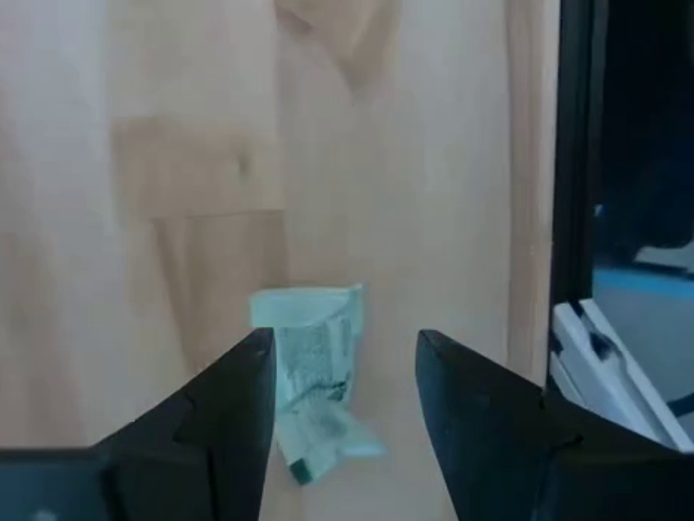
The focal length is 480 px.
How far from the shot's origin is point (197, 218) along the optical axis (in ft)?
0.40

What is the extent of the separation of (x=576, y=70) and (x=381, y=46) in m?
0.07

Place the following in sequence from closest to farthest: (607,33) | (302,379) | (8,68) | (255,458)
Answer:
1. (255,458)
2. (8,68)
3. (302,379)
4. (607,33)

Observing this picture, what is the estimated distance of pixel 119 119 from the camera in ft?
0.37

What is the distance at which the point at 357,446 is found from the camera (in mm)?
140

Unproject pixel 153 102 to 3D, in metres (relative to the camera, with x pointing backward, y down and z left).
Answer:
(-0.114, -0.039, 0.048)

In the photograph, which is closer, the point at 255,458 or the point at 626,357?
the point at 255,458

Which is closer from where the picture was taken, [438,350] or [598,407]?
[438,350]

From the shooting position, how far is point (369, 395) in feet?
0.51

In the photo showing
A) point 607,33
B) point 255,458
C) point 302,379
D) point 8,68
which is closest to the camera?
point 255,458

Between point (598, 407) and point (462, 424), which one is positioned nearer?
point (462, 424)

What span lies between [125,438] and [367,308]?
0.10 metres

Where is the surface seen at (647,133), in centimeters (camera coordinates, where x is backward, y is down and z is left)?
(-39.9, -10.0, -23.6)

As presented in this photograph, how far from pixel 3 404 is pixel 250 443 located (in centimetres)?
7.7

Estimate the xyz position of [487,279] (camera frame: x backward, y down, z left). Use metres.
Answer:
(-0.168, 0.006, -0.047)

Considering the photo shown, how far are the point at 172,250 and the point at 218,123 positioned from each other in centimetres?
3.5

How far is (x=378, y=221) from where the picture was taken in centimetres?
14.6

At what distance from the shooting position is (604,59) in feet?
0.57

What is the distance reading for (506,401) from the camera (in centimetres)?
7.3

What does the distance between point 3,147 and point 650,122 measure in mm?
439

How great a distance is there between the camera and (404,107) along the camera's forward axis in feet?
0.47

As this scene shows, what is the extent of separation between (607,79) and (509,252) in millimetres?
73

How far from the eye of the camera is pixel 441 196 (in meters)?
0.15
